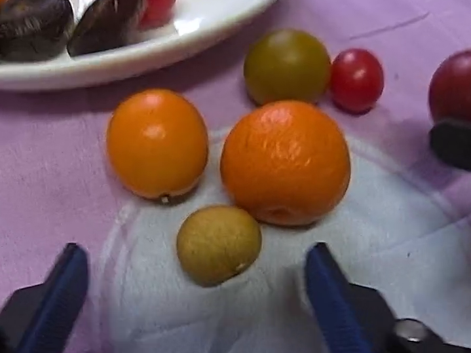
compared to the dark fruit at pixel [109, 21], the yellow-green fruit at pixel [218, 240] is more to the right in this shot.
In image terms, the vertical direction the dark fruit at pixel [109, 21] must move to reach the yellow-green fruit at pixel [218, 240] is down.
